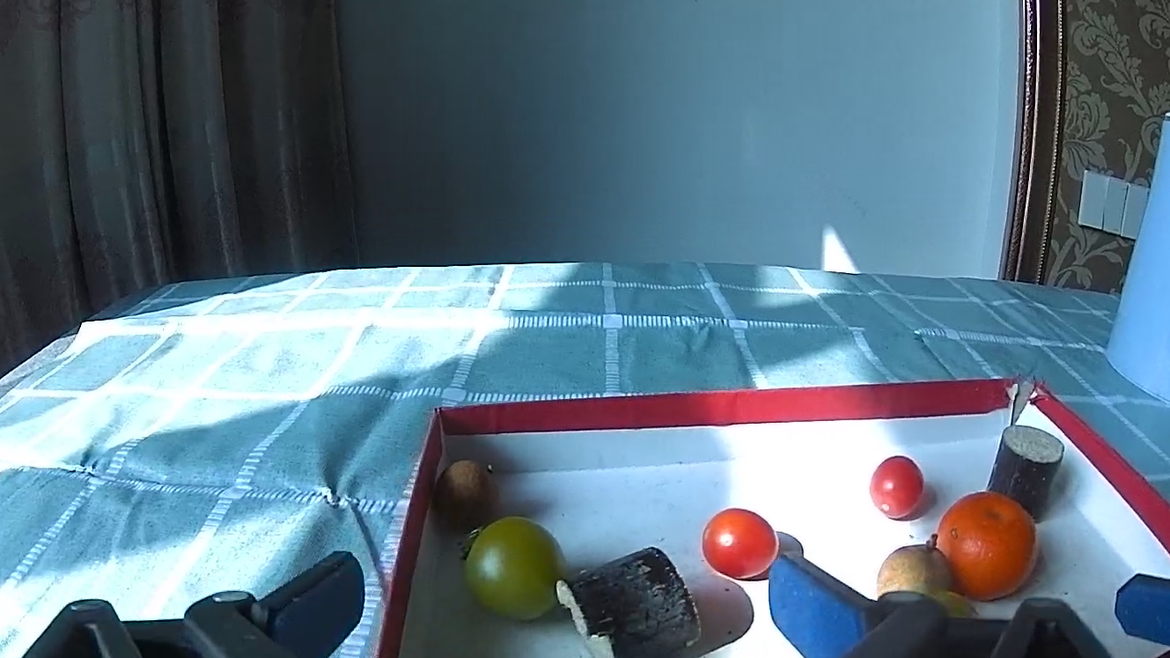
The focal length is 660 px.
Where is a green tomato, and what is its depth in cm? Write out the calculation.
Location: (514, 566)
Endpoints: (501, 614), (529, 520)
Apparent span = √((529 - 501)² + (614 - 520)²) = 98 px
Actual span ≈ 3.3 cm
Distance = focal length · actual span / apparent span = 660 · 3.3 / 98 = 22.2 cm
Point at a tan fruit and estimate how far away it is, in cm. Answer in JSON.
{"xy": [916, 566], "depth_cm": 20.1}
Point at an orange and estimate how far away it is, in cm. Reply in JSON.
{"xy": [983, 535], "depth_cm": 20.5}
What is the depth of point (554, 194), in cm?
112.8
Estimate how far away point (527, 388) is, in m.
0.379
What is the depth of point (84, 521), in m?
0.253
